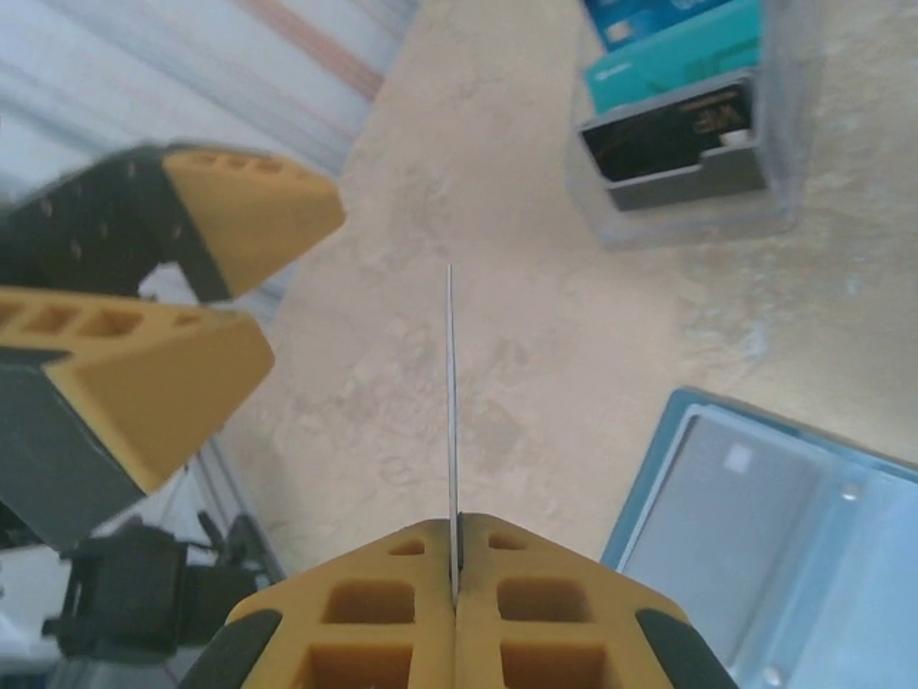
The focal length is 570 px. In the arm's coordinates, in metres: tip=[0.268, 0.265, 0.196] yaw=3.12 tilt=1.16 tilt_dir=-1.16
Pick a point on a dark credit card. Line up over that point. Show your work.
Dark credit card: pixel (661, 139)
Going straight down, the gripper lands at: (807, 607)
Error right in the picture ≈ 0.005 m (measured in the arm's xy plane; from this camera angle, the point appears left of the landing spot)
Error up in the picture ≈ 0.202 m
Picture right, in the arm's axes = (cos(yaw), sin(yaw)) = (cos(3.12), sin(3.12)) = (-1.000, 0.022)
Picture up, in the arm's axes = (-sin(yaw), cos(yaw)) = (-0.022, -1.000)
Move = error right × picture right + error up × picture up = 0.005 × (-1.000, 0.022) + 0.202 × (-0.022, -1.000) = (-0.009, -0.202) m
Target = tip + move = (0.268, 0.265) + (-0.009, -0.202) = (0.259, 0.063) m
Length of the move = √((-0.009)² + (-0.202)²) = 0.202 m
Already lined up (within 0.02 m)? 0.202 ≥ 0.02, so no
